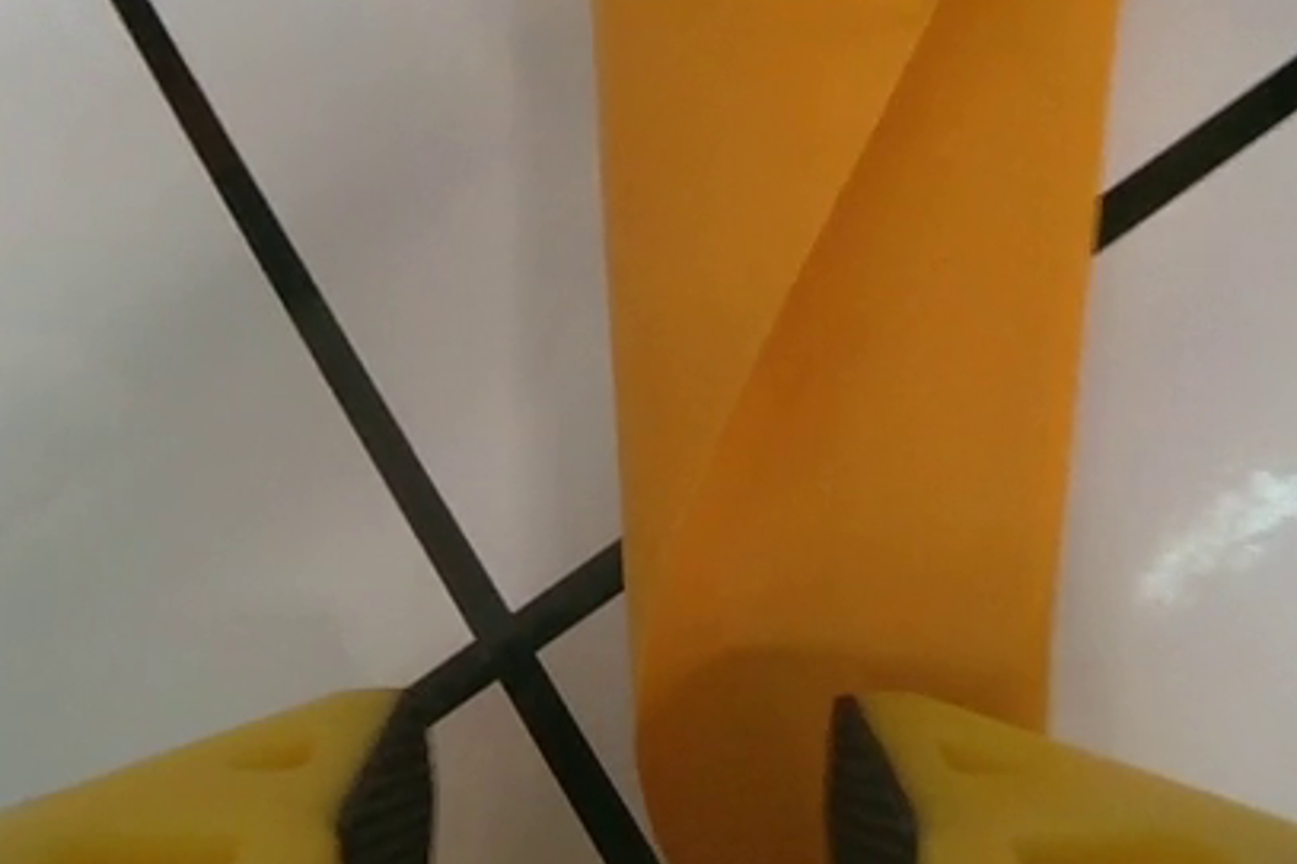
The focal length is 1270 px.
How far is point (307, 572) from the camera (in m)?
0.12
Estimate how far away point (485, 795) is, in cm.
10.7
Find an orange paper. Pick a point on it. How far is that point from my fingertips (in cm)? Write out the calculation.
Where the fingertips would meet: pixel (631, 750), depth ≈ 9.4 cm
Orange paper: pixel (855, 68), depth ≈ 10.7 cm
Forward = object depth - fingertip depth = 10.7 - 9.4 = 1.3 cm
Right of the fingertips ≈ 1.9 cm
Down from the fingertips ≈ -5.3 cm
Total distance = √(forward² + right² + down²) = √(1.3² + 1.9² + (-5.3)²) = 5.8 cm
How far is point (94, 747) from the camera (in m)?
0.12
